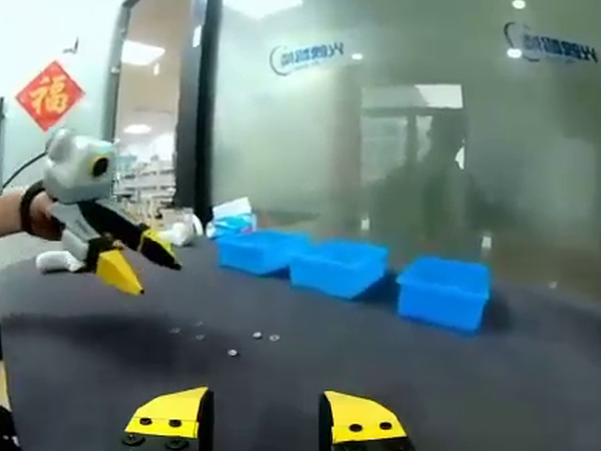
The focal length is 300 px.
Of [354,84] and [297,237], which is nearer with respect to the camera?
[297,237]

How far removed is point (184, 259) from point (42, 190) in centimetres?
38.4

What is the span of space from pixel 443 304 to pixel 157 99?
1516 millimetres

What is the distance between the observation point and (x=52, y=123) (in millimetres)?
1214

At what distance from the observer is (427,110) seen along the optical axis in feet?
1.948

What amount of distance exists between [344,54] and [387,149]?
27.5 centimetres

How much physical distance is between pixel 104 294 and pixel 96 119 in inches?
63.15

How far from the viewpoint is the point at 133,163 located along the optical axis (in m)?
1.491

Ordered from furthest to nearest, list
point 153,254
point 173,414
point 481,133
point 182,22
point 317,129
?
point 182,22 → point 317,129 → point 481,133 → point 153,254 → point 173,414

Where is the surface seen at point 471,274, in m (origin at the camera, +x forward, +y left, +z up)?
(0.426, -0.277, -0.072)

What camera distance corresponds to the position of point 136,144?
1.460 meters

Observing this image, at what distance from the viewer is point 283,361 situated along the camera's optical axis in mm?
253

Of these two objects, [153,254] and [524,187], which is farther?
[524,187]

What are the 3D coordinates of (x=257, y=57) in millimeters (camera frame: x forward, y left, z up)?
(842, 120, 532)

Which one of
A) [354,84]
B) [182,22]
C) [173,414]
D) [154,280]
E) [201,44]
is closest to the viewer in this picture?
[173,414]

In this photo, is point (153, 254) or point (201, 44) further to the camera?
point (201, 44)

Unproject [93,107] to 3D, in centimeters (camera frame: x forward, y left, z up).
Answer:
(140.2, 120.8, 74.6)

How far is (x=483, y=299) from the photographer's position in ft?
0.978

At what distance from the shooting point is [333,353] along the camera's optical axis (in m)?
0.271

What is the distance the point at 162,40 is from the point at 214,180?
3.170 feet

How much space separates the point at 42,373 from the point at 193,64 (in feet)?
3.498

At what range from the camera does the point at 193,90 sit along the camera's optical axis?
0.952 m

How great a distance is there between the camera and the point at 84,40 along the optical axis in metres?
1.248
